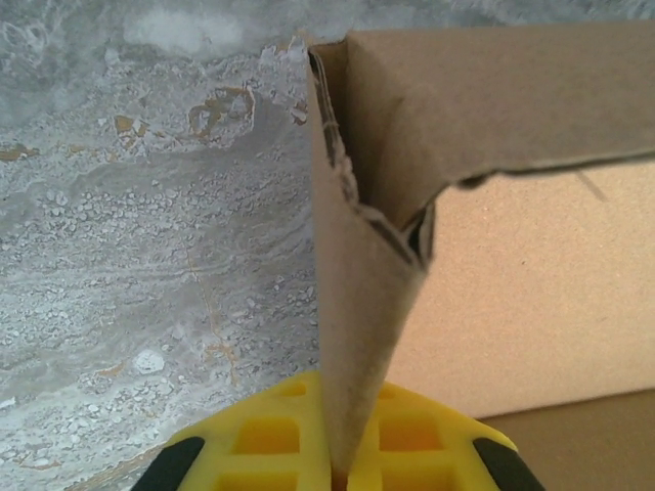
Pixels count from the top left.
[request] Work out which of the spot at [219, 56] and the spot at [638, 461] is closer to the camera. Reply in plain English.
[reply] Comparing the spot at [219, 56] with the spot at [638, 461], the nearer to the camera is the spot at [219, 56].
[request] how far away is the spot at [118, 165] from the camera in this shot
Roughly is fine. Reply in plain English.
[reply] From the lens, the spot at [118, 165] is about 13 centimetres away.
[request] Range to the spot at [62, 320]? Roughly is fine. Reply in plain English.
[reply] The distance from the camera to the spot at [62, 320] is 14 centimetres.
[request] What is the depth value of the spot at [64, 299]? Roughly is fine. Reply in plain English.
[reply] Seen from the camera, the spot at [64, 299] lies at a depth of 14 centimetres.
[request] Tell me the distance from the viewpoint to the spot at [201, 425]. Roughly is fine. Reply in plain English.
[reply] Along the camera's viewing axis, the spot at [201, 425] is 7 centimetres out.
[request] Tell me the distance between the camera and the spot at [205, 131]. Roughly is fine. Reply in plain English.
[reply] The depth of the spot at [205, 131] is 13 centimetres.
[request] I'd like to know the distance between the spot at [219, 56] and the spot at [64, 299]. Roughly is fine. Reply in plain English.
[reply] Straight-line distance, the spot at [219, 56] to the spot at [64, 299]: 10 centimetres.
